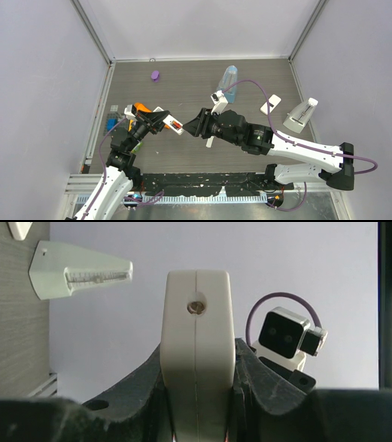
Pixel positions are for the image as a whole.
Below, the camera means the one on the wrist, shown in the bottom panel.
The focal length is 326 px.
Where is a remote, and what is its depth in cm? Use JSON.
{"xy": [198, 345], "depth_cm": 9.2}
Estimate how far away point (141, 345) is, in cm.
85.4
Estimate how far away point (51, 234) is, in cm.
80.8
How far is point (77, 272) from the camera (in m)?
0.689
